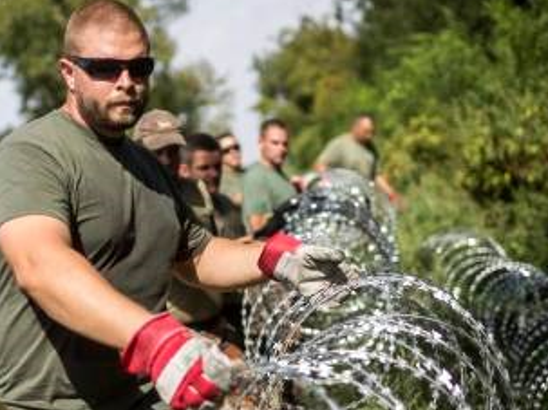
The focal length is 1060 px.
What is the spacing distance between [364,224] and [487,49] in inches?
714

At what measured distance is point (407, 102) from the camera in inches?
915

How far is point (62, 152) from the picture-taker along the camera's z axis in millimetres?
3352

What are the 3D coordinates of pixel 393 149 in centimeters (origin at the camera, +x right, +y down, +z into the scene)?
(217, -102, 1977)

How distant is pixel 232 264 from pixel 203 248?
0.42 ft

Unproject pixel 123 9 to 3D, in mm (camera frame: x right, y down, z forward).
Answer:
(-517, -672, 3657)

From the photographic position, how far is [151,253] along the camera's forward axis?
11.6 ft

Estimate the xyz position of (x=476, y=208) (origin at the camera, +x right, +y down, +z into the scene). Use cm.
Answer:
(249, 5, 1343)

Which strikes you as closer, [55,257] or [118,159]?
[55,257]

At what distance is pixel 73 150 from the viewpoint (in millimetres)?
3394

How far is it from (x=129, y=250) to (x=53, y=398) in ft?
1.81

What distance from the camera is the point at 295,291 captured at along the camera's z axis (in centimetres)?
412

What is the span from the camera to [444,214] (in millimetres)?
13527

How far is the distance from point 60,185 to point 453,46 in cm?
2114

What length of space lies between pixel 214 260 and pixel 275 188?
482cm

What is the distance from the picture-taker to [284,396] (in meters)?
7.65

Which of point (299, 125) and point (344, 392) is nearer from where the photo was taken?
point (344, 392)

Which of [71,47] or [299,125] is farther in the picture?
[299,125]

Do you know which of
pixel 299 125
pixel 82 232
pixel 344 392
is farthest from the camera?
pixel 299 125

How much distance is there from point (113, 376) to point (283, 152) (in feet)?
19.3

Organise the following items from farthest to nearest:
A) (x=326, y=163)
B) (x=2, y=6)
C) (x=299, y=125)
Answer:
1. (x=299, y=125)
2. (x=2, y=6)
3. (x=326, y=163)

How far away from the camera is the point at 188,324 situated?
6341 millimetres

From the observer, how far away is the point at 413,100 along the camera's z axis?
2304 cm
